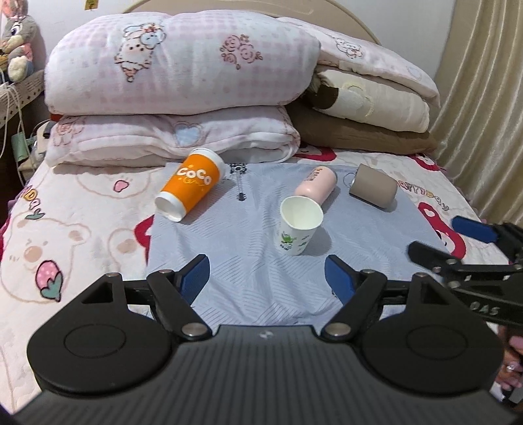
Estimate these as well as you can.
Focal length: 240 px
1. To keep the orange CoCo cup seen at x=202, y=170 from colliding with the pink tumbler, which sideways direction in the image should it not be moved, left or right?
right
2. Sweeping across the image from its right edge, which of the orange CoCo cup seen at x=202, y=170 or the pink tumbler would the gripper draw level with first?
the pink tumbler
